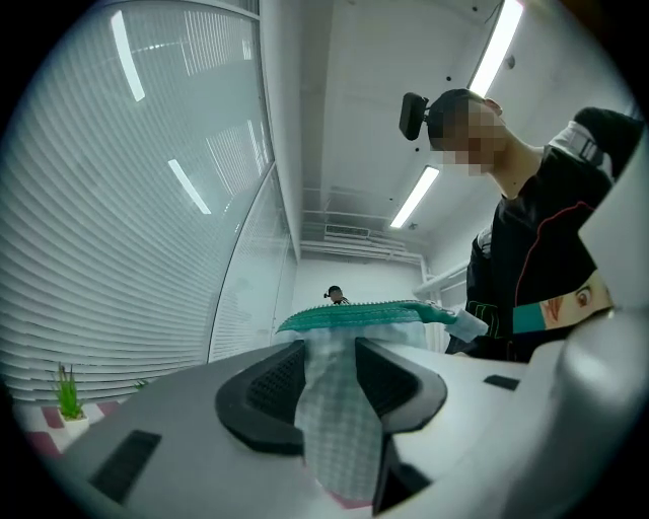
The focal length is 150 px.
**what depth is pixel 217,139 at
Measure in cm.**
roughly 46.7 cm

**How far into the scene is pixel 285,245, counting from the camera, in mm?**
roughly 1918 mm

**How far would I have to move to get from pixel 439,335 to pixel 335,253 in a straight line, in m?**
roughly 2.800 m

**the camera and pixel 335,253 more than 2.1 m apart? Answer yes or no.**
yes

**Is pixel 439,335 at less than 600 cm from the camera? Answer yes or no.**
yes

